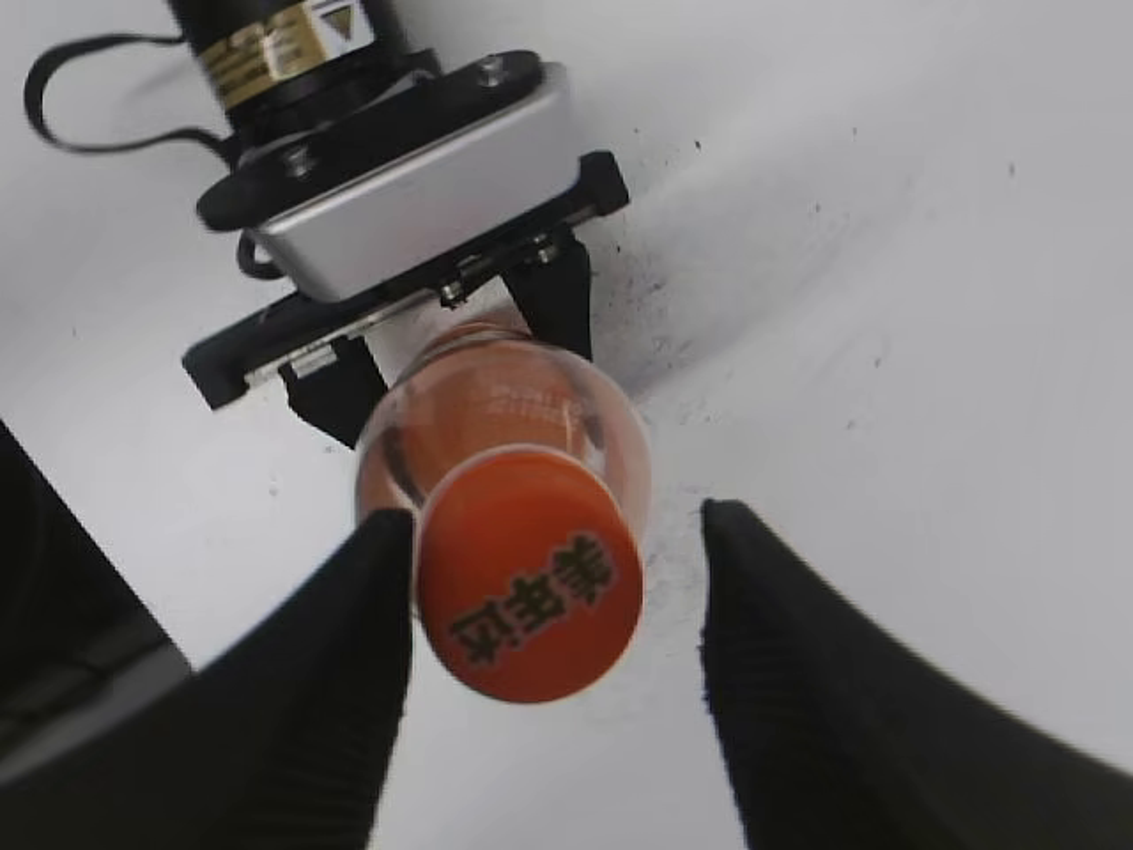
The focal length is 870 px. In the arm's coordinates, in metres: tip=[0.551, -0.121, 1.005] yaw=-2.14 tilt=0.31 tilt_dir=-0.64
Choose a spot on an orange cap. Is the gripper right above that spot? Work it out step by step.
Orange cap: at (528, 576)
Where the gripper would land: (562, 573)
Offset right in the picture ≈ -0.004 m
Offset up in the picture ≈ 0.003 m
Picture right, in the arm's axes = (cos(yaw), sin(yaw)) = (cos(-2.14), sin(-2.14)) = (-0.539, -0.842)
Picture up, in the arm's axes = (-sin(yaw), cos(yaw)) = (0.842, -0.539)
Move = offset right × picture right + offset up × picture up = -0.004 × (-0.539, -0.842) + 0.003 × (0.842, -0.539) = (0.005, 0.002) m
New position = tip + move = (0.551, -0.121) + (0.005, 0.002) = (0.556, -0.119) m
Length of the move = √(0.005² + 0.002²) = 0.005 m
Lined up (within 0.02 m)? 0.005 < 0.02, so yes
